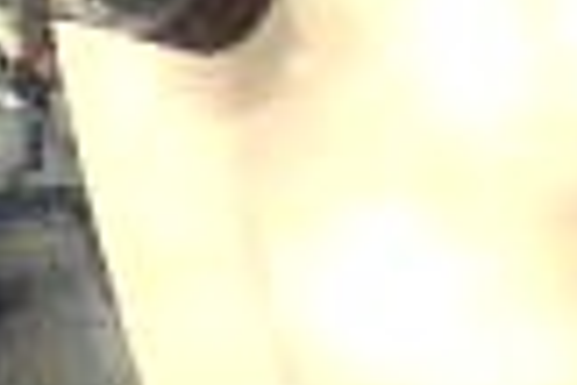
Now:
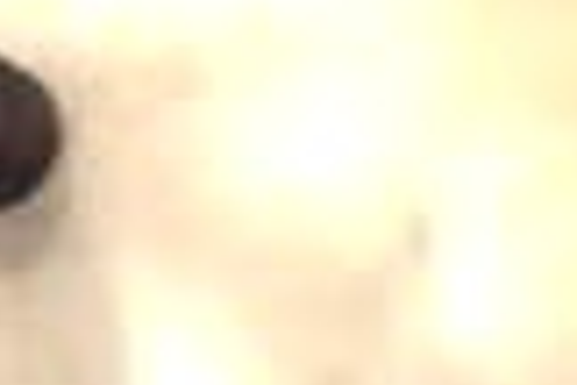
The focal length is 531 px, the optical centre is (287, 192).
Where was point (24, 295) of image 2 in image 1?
[242, 141]
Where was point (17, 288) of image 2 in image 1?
[235, 133]
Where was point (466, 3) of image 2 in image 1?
out of view
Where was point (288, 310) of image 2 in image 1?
[533, 138]
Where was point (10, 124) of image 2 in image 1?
out of view
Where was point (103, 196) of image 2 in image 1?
[326, 30]
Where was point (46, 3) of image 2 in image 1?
out of view
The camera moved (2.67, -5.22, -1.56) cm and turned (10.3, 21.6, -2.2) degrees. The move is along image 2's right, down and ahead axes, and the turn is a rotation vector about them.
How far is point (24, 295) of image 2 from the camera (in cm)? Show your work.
Same point in image 1: (242, 141)
Lens distortion: too large to triangulate
Estimated depth ≈ 38.0 cm
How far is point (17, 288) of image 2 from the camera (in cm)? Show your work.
Same point in image 1: (235, 133)
Lens distortion: too large to triangulate
Estimated depth ≈ 38.1 cm
